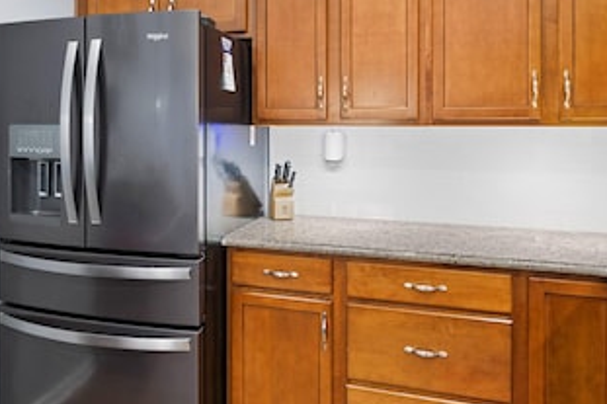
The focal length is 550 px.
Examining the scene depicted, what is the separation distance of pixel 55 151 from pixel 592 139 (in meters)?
2.24

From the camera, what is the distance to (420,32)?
2.30 metres

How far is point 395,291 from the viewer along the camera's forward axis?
2080 millimetres

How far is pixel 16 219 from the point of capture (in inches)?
85.6

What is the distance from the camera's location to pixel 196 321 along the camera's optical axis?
2054 mm

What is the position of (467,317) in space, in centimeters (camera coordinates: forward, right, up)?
(203, 57, -40)

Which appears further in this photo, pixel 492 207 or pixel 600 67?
pixel 492 207

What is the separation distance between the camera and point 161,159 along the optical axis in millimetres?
2002

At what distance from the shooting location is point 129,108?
6.59 ft

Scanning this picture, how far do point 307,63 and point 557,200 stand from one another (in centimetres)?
125

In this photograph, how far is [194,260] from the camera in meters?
2.04

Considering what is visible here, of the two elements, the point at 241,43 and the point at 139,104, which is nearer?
the point at 139,104

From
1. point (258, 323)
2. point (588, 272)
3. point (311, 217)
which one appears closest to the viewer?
point (588, 272)

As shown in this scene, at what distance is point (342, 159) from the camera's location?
270cm

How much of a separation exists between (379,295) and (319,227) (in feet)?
1.68

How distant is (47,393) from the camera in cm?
220

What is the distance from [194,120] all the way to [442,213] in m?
1.28

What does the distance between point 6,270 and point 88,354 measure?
515 mm

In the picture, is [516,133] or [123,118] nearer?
[123,118]

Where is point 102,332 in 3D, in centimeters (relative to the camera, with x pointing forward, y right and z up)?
(210, -78, -50)

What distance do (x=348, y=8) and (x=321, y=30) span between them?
147 millimetres

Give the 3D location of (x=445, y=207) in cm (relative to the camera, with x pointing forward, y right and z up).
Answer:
(261, 65, -2)

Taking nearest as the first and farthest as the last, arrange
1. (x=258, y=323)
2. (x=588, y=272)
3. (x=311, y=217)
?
(x=588, y=272)
(x=258, y=323)
(x=311, y=217)
